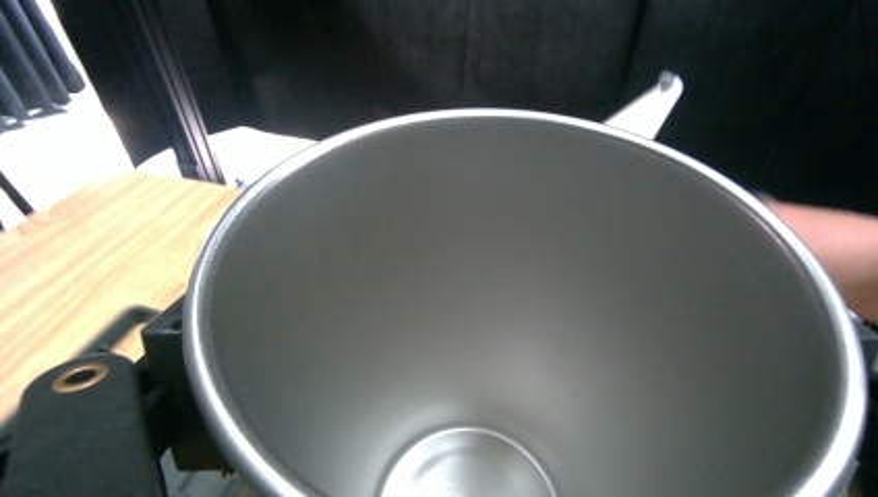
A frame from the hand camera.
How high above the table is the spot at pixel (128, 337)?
It's 0.0 cm up.
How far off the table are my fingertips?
The tips are 17.1 cm up.
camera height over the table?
The camera is at 25.0 cm.
